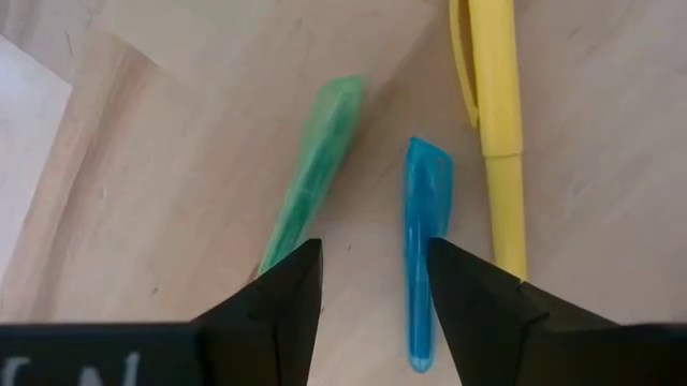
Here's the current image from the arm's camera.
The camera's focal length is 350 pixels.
- How far back from the lens is the yellow marker? Roughly is fine. Tell me briefly.
- Roughly 0.10 m from the viewpoint.
- Wrist camera view: which way, up or down, to aim the gripper at the yellow marker? Tell me briefly.
- Shift up.
- Left of the end effector or right of it, where's the yellow marker? Tell me briefly.
- The answer is right.
